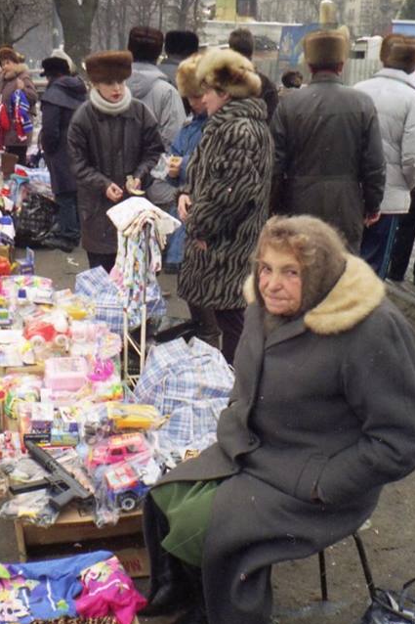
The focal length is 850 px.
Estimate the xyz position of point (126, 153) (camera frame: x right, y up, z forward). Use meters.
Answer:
(-0.56, 1.10, 5.91)

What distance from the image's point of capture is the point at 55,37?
70.2 ft

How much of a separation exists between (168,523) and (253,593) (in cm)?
48

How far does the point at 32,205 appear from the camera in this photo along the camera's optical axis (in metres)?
9.26

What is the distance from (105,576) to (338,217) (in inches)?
121

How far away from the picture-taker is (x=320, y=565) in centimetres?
318

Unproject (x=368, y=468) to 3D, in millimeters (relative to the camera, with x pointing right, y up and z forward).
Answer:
(489, -474, 2600)

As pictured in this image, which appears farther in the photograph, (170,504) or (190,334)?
(190,334)

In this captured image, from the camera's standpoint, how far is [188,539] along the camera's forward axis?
2.80 meters

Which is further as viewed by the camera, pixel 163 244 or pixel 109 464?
pixel 163 244

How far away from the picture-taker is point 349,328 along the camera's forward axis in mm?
2639

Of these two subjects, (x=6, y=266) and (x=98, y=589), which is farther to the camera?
(x=6, y=266)

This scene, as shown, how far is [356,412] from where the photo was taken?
2667mm

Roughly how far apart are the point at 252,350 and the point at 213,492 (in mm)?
497

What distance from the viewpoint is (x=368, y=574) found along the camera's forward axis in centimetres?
308

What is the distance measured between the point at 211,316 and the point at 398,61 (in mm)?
2812

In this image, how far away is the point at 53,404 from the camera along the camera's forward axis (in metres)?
4.16

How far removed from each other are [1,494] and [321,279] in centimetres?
224

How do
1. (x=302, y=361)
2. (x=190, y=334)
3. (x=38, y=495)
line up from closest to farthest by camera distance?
(x=302, y=361)
(x=38, y=495)
(x=190, y=334)

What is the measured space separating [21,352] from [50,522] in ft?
5.65

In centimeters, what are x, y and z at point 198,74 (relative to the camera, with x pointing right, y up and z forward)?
(-5, 118, 428)

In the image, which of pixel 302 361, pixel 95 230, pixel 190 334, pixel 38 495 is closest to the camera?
pixel 302 361

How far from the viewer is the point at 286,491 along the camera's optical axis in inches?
108
